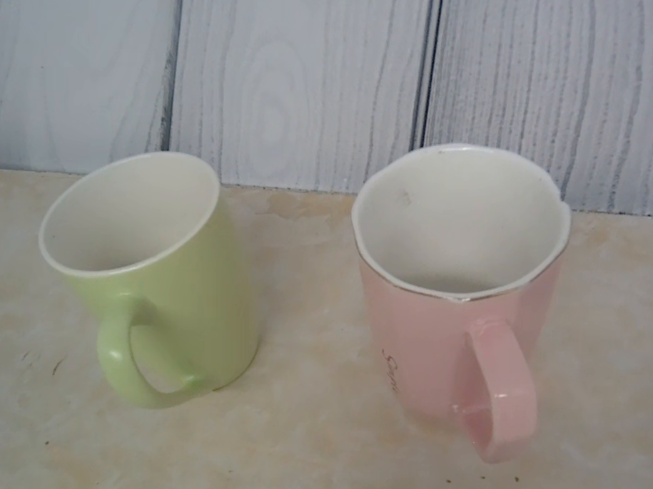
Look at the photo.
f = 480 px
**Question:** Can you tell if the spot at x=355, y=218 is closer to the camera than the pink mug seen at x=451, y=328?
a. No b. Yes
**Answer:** a

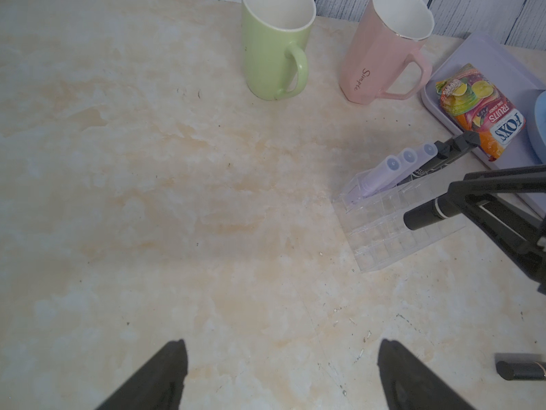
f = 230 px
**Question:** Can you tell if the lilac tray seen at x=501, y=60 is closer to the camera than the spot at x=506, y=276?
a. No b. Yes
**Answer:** a

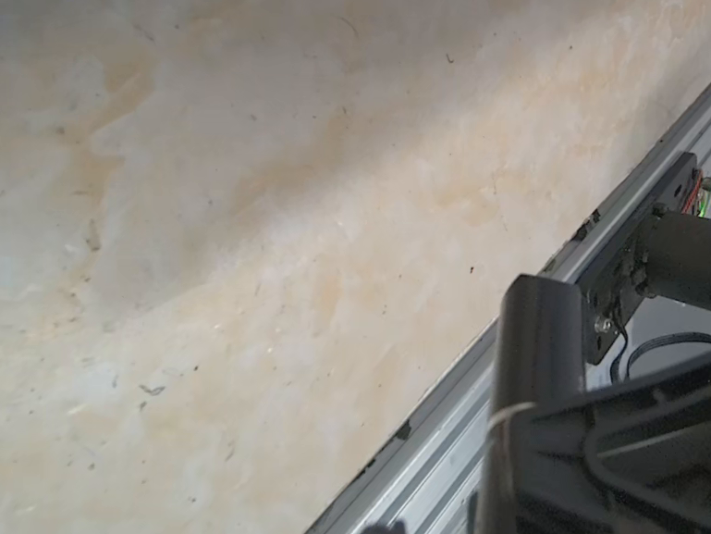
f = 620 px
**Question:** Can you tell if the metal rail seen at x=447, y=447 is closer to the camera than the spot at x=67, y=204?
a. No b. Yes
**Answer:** a

